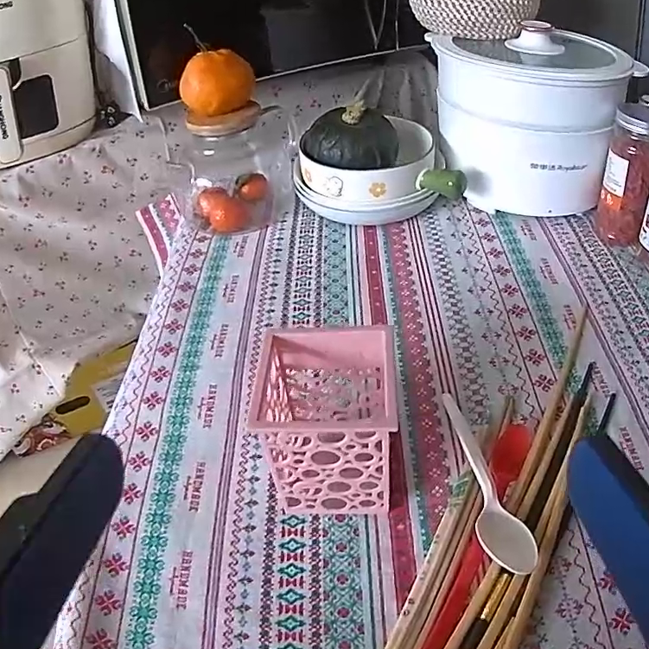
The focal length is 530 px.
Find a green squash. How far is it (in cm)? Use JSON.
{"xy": [354, 136], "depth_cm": 53.8}
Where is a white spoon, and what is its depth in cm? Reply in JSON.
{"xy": [503, 534], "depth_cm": 28.2}
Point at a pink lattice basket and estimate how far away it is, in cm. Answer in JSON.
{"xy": [330, 448], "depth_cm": 27.3}
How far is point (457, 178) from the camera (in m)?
0.518
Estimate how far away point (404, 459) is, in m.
0.352
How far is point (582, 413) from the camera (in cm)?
35.6
